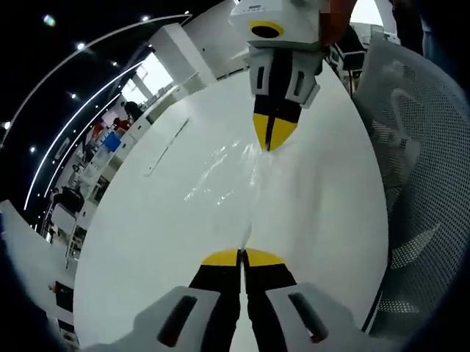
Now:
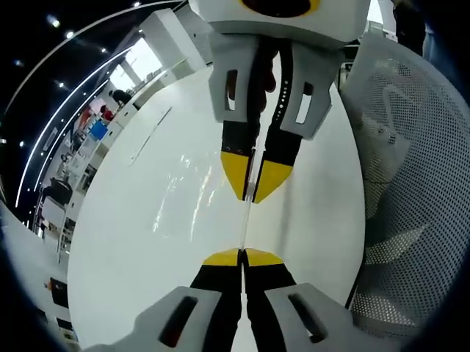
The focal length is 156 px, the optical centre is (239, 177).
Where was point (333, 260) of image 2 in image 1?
[357, 263]
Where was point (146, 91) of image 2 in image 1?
[158, 105]
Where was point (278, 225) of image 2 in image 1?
[301, 230]
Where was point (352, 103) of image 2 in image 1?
[365, 110]
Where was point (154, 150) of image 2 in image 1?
[170, 161]
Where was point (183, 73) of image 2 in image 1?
[195, 88]
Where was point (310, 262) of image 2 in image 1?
[334, 266]
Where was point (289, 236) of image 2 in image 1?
[313, 241]
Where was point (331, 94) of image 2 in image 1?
[344, 100]
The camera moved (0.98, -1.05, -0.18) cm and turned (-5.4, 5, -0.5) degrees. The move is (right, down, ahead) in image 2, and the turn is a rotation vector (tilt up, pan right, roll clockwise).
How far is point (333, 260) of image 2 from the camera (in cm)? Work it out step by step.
In image 1: (357, 263)
Lens distortion: too large to triangulate
Depth ≈ 12.4 cm
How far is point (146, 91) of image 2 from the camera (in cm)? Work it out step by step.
In image 1: (158, 105)
Lens distortion: too large to triangulate
Depth ≈ 212.7 cm
